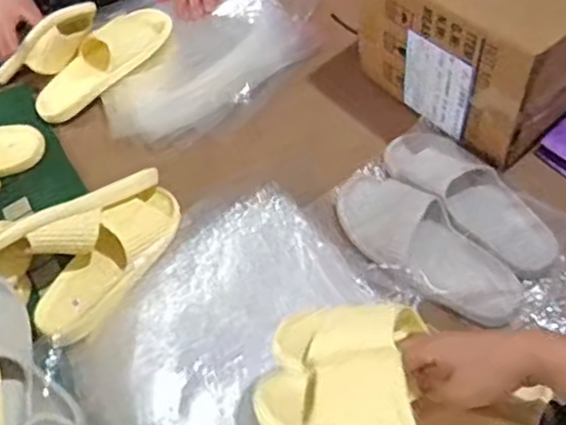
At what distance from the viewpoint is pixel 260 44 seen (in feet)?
3.241

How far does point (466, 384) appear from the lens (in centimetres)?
54.5

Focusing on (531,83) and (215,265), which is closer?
(531,83)

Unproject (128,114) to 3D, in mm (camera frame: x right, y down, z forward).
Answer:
(-235, -150, 950)

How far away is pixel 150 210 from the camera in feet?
2.799

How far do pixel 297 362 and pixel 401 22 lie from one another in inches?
18.32

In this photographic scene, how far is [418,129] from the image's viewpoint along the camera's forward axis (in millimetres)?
948

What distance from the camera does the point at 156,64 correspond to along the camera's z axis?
990mm

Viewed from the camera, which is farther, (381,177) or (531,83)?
(381,177)

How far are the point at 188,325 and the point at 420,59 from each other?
0.457 metres

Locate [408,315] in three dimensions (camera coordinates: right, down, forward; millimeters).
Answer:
(121, 96, 647)

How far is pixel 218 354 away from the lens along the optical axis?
2.518ft

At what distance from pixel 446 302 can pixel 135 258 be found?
384 millimetres

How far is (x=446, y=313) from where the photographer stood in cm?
79.0

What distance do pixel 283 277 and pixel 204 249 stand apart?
111 mm

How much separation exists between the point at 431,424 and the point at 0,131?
2.367 feet

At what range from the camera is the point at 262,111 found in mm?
962

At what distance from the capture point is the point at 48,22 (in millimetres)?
962

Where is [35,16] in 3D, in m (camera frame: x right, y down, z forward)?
(-0.406, -0.321, 0.999)

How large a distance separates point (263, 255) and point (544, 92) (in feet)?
1.321

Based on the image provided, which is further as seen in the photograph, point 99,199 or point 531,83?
point 99,199
